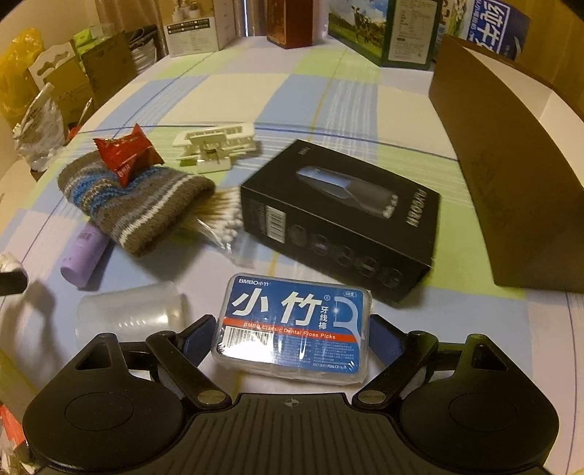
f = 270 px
Q1. camera to the floss box near (292, 329) distance pls
A: 12 centimetres
B: 6 centimetres
C: 9 centimetres
A1. A

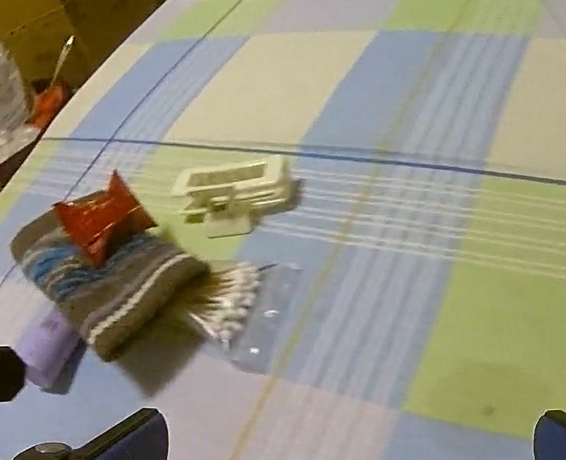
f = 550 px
Q2. camera to the white clip near (237, 189) distance pls
A: 58 centimetres
B: 38 centimetres
A2. B

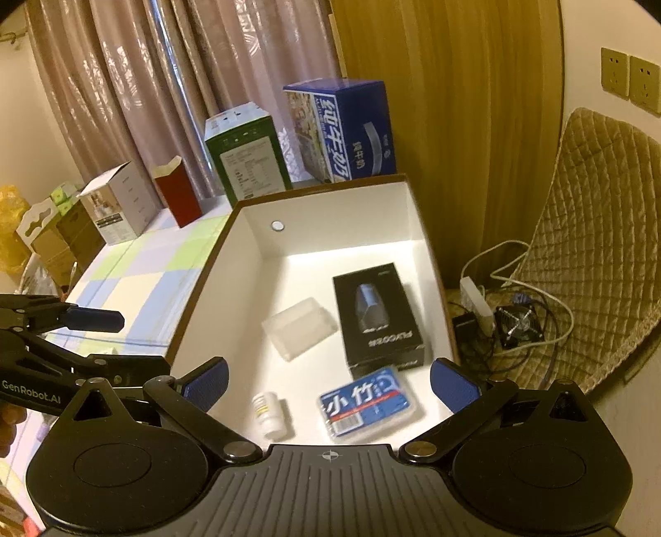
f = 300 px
Q3. camera to the blue pack near (368, 405) distance pls
A: 48 centimetres
B: 86 centimetres
C: 27 centimetres
D: 153 centimetres
A3. C

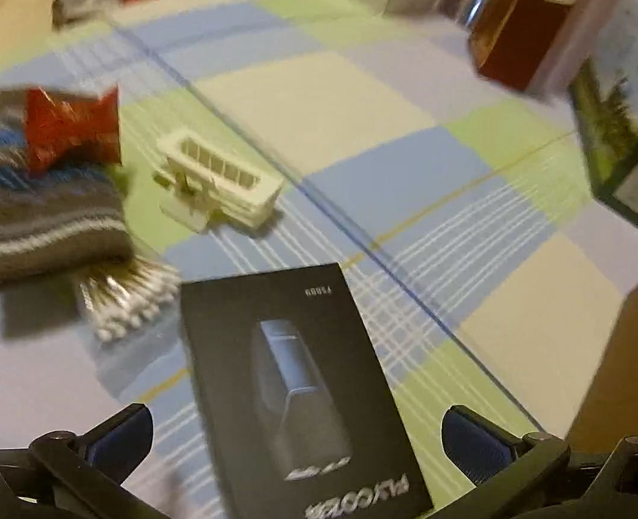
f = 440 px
Q4. camera to pixel (603, 173) distance pls
A: 39 centimetres
B: 56 centimetres
C: 27 centimetres
D: 18 centimetres
A4. A

